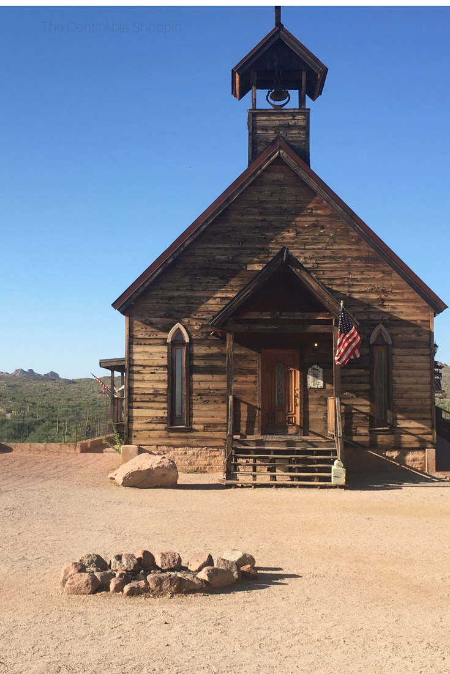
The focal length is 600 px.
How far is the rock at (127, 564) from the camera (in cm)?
657.8
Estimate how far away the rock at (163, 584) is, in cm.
625.8
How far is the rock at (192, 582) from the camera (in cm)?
630.9
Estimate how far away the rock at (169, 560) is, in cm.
667.6
